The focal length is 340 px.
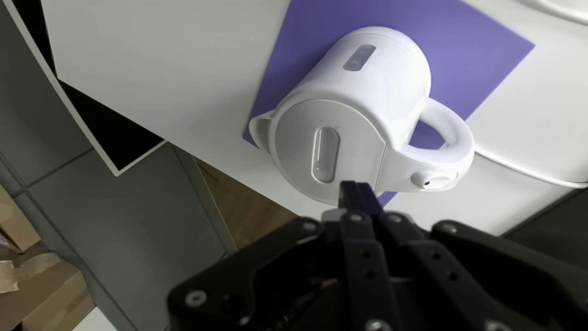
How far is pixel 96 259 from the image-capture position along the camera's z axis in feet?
4.513

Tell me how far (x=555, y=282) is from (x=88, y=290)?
5.317 feet

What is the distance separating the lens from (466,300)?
7.7cm

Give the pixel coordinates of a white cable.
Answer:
(524,170)

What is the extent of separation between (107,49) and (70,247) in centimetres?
100.5

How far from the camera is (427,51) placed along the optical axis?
387 millimetres

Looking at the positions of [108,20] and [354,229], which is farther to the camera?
[108,20]

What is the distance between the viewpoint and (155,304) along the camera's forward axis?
164.7 centimetres

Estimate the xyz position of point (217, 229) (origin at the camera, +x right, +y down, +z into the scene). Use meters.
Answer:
(-0.477, 0.377, 2.054)

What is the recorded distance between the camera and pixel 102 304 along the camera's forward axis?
141.3 cm

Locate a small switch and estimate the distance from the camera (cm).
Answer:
(434, 180), 28.0 cm

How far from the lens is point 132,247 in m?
1.526

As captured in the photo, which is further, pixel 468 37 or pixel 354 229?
pixel 468 37

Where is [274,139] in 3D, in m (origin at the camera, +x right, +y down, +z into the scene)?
(-0.020, -0.026, 0.315)

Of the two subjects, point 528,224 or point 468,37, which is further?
point 528,224

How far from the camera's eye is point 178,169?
1.775 metres

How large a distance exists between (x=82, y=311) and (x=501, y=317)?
165.1 cm

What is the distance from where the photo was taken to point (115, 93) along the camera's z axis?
660mm

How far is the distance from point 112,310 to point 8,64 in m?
1.026
